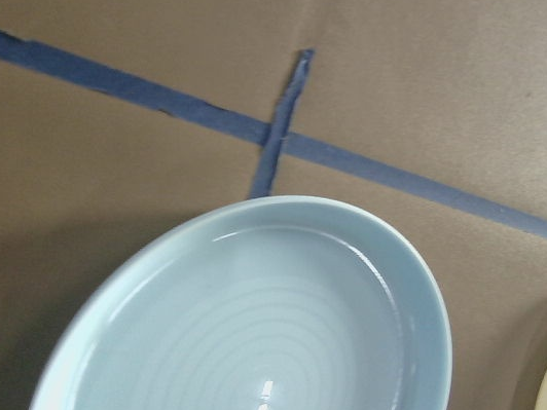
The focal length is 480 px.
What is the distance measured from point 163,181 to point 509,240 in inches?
7.74

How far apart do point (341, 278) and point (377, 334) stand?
0.036m

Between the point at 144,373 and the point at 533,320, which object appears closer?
the point at 144,373

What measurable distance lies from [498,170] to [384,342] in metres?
0.113

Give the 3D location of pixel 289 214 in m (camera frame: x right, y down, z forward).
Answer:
(0.006, 0.004, 0.192)

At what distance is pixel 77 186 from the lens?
0.580 ft

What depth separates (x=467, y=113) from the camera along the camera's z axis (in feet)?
0.801

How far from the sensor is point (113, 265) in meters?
0.185

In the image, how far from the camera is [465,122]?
24.4 centimetres

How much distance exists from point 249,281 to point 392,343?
0.271 ft

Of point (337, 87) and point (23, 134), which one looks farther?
point (337, 87)

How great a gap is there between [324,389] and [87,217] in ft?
0.418

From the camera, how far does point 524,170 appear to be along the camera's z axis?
0.267m

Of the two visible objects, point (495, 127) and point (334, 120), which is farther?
point (495, 127)

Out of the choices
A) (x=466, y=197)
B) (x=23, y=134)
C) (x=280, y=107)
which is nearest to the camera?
(x=23, y=134)

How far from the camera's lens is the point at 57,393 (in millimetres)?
170

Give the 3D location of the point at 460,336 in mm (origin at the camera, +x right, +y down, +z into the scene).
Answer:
(104, 74, 265)

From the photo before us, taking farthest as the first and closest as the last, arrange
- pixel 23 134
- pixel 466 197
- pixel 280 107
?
pixel 466 197, pixel 280 107, pixel 23 134

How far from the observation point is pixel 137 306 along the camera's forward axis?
179 mm

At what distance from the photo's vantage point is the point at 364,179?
0.225 meters

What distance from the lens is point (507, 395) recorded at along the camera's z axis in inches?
11.34

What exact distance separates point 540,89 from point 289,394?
20.9 centimetres

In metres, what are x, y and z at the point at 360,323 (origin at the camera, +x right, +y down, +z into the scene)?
(0.040, 0.055, 0.221)
